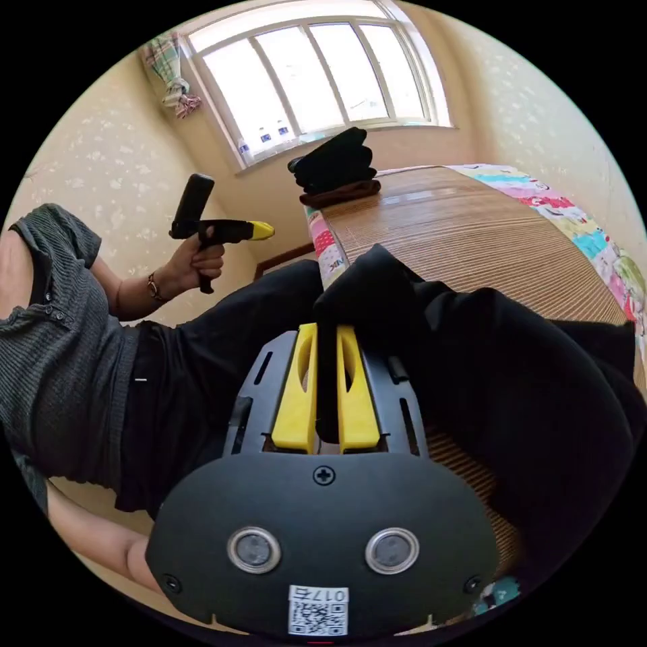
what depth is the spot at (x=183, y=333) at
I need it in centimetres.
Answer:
31.5 cm from the camera.
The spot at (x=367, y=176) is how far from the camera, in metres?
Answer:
It's roughly 0.566 m from the lens.
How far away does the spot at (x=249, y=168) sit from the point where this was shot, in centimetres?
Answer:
Maybe 107.1 cm.
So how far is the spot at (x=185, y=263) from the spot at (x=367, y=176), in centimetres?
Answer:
It comes to 69.1 cm.
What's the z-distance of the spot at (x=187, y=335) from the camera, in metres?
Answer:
I'd say 0.310 m.
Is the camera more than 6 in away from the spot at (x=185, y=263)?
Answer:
yes
